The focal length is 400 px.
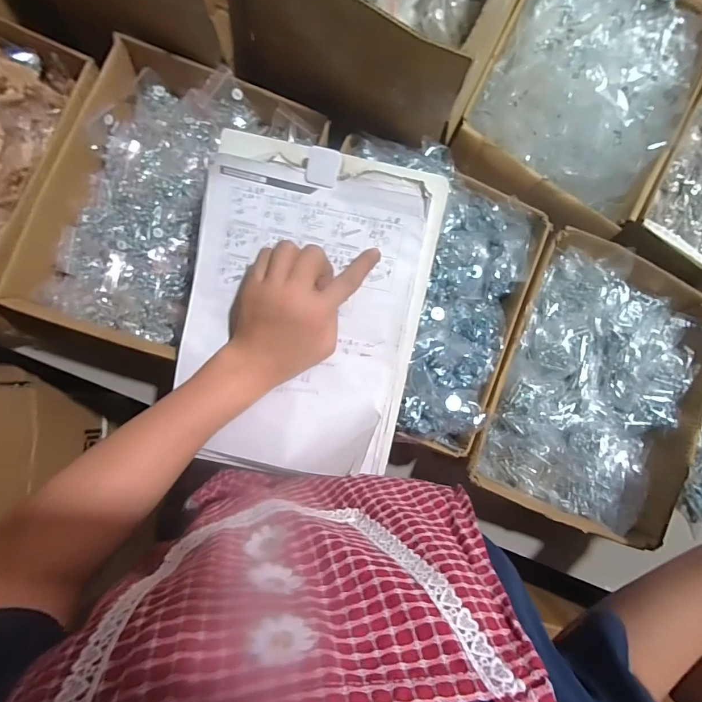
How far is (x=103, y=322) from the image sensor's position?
1.556ft

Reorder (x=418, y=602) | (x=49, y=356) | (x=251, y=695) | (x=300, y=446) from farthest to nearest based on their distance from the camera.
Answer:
(x=49, y=356)
(x=300, y=446)
(x=418, y=602)
(x=251, y=695)

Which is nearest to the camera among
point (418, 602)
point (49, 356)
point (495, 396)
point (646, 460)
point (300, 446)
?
point (418, 602)

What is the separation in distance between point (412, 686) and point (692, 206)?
27.32 inches

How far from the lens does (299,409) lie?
0.396 m

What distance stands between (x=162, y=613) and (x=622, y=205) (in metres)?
0.626

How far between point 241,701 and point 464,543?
16.0cm

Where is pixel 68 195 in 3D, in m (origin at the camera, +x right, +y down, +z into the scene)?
(-0.302, -0.165, 0.455)

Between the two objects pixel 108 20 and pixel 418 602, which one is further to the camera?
pixel 108 20

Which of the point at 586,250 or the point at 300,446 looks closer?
the point at 300,446

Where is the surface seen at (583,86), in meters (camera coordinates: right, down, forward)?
(0.282, -0.319, 0.486)

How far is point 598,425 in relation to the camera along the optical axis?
18.78 inches

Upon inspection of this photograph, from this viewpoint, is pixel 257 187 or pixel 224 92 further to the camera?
pixel 224 92

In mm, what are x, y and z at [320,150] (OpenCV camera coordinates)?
(-28, -189, 392)

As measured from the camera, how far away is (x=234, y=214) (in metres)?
0.402

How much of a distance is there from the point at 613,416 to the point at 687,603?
0.670 ft

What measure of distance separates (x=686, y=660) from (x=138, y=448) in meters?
0.524

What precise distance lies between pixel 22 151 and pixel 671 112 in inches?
29.83

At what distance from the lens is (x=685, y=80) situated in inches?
19.75

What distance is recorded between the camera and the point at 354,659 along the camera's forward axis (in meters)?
0.189

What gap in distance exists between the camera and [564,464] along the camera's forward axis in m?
0.465

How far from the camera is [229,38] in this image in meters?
0.435

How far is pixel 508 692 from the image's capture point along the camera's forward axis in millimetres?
178
